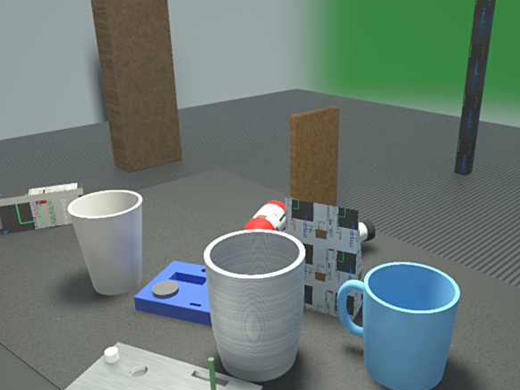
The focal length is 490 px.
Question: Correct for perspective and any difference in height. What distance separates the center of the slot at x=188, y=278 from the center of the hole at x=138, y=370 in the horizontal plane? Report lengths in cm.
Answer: 17

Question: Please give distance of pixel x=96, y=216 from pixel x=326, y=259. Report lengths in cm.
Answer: 27

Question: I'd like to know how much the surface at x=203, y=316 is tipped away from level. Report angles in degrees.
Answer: 89

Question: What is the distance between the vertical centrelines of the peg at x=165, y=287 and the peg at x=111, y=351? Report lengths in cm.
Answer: 12

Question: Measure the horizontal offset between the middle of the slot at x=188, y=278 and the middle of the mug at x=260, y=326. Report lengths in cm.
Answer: 15

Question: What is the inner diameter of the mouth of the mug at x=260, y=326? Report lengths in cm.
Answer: 9

